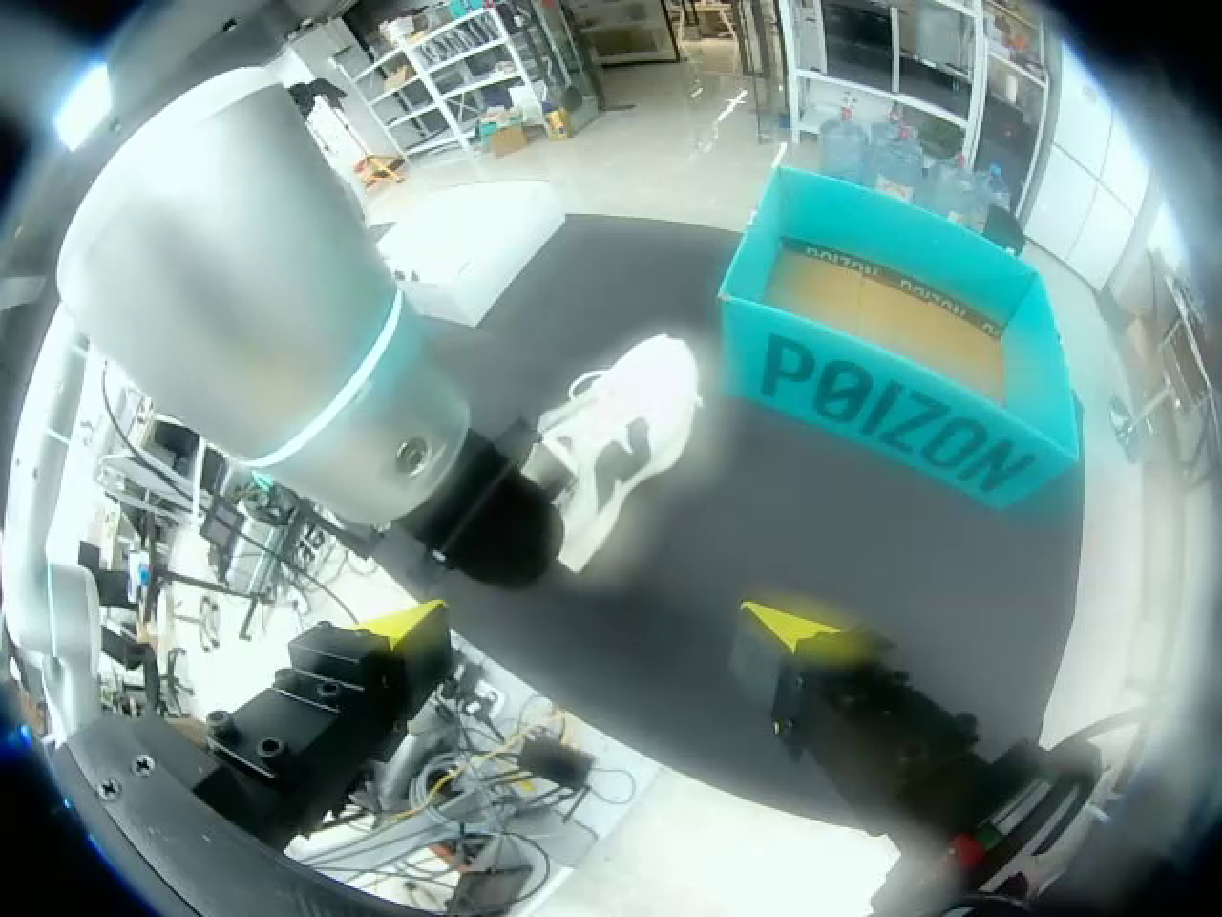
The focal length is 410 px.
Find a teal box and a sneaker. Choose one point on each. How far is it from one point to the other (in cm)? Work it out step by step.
Teal box: at (795, 363), depth ≈ 34.1 cm
Sneaker: at (621, 430), depth ≈ 38.0 cm
Gap across the image ≈ 17.6 cm
Depth gap = 38.0 - 34.1 = 3.9 cm
Straight-line distance = √(gap across the image² + depth gap²) = √(17.6² + 3.9²) = 18.0 cm
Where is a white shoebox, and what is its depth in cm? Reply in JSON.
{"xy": [461, 247], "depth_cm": 60.7}
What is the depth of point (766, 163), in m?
1.800
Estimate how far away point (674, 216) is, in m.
1.777
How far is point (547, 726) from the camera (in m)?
0.932
